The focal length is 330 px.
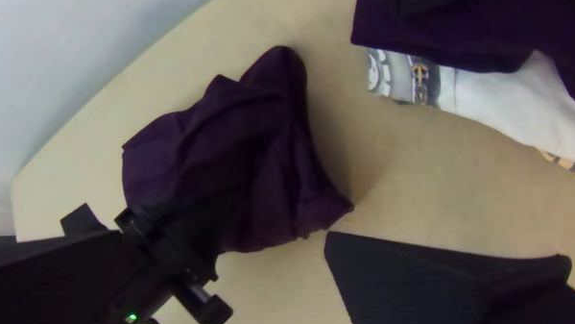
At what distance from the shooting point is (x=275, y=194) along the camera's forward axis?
0.916 ft

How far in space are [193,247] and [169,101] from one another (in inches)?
9.46

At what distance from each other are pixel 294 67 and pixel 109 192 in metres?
0.340

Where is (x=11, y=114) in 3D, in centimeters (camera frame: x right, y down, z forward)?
(-53.0, -9.2, 46.9)

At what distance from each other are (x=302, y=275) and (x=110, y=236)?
0.245 metres

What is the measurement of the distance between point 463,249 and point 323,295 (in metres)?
0.135

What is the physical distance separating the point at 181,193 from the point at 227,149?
0.174 ft

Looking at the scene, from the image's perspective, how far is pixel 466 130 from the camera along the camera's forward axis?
0.818ft

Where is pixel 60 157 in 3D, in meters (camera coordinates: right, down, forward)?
(-0.442, -0.008, 0.539)

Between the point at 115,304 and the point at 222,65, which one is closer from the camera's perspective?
the point at 115,304

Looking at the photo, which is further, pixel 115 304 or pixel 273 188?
pixel 273 188

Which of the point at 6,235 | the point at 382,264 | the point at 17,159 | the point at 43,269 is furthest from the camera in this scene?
the point at 6,235

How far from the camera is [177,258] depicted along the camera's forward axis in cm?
21.7

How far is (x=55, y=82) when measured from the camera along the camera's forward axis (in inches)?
17.85

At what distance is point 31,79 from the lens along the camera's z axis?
419 millimetres

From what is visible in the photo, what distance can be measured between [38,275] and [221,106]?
23.6 centimetres

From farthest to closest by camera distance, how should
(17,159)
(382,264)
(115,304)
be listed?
(17,159)
(115,304)
(382,264)

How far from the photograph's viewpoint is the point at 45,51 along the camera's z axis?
0.384m

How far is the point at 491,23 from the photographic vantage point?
0.137 metres

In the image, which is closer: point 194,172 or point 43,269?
point 43,269

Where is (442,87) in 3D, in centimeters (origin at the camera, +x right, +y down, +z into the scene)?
(10.9, -5.0, 20.7)

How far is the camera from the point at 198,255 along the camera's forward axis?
8.94 inches

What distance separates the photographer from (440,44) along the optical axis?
0.165m
